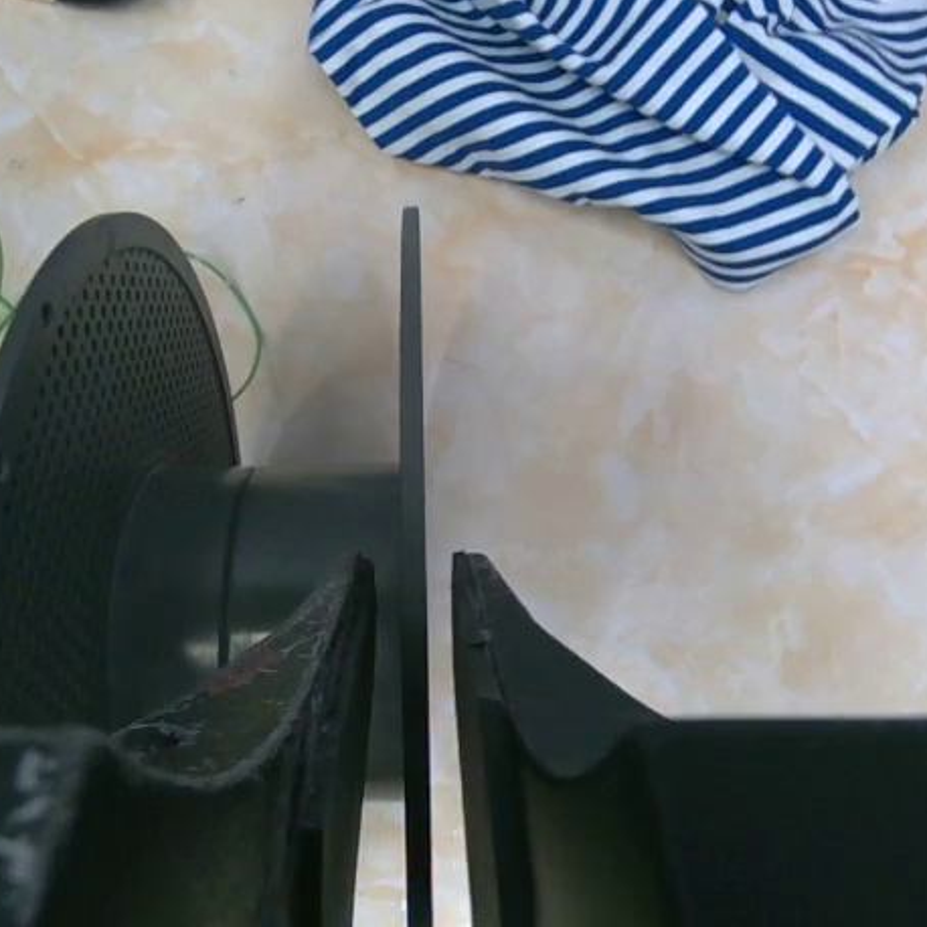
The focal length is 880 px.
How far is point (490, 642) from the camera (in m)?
0.100
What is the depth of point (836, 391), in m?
0.328
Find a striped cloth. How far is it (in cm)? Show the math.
Pixel: (632, 77)
Opposite edges: (359, 121), (913, 121)
Size in pixels = 913 − 359 = 554 px
Physical size ≈ 19.7 cm
Distance from the camera = focal length × physical size ÷ size in pixels = 880 × 19.7 ÷ 554 = 31.3 cm
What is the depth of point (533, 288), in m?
0.331
